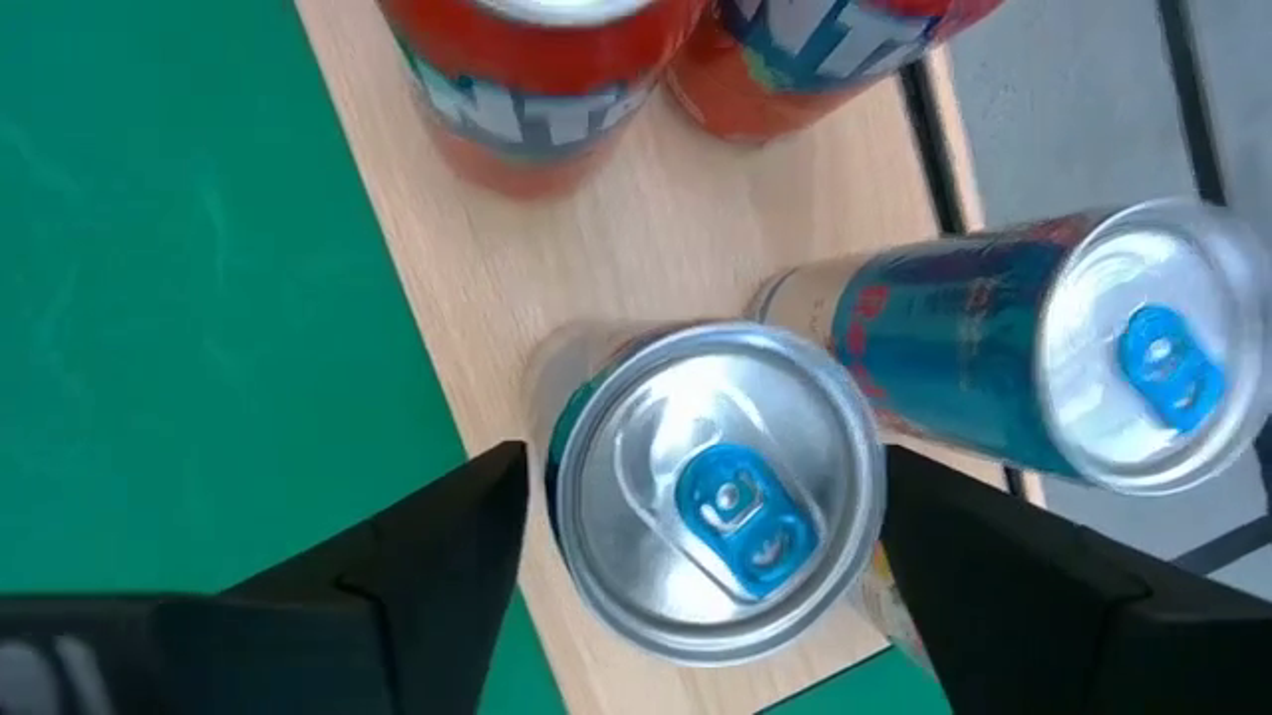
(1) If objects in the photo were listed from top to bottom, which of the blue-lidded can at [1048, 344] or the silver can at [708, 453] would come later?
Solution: the silver can
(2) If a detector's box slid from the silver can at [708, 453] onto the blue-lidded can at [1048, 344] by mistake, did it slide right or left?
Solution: right
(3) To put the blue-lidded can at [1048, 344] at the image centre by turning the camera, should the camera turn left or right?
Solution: right
